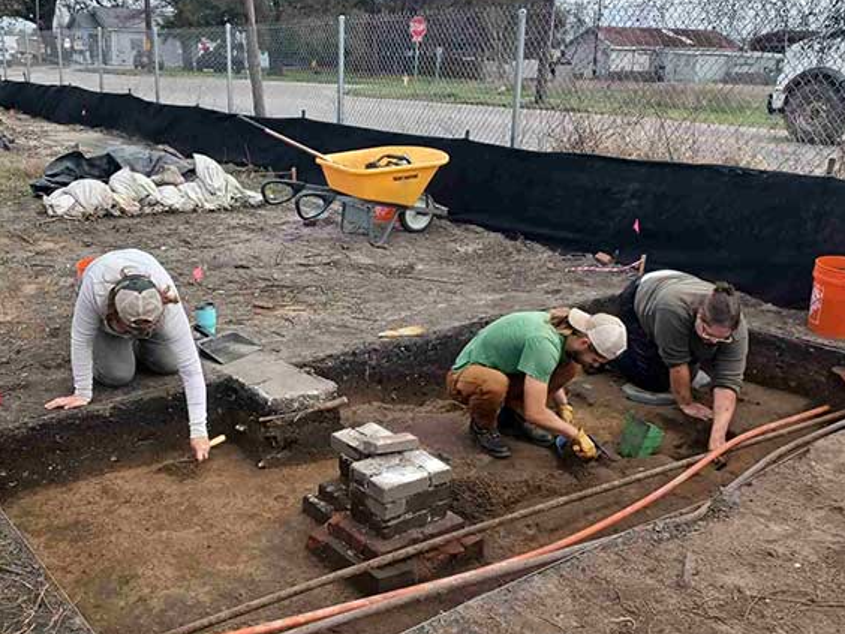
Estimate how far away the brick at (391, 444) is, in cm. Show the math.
Edges: (362, 448), (419, 439)
Physical span ≈ 25.1 cm
Span in pixels = √((419 − 362)² + (448 − 439)²) = 58 px
Focal length ≈ 820 px
Distance = focal length × physical span ÷ span in pixels = 820 × 25.1 ÷ 58 = 354.9 cm
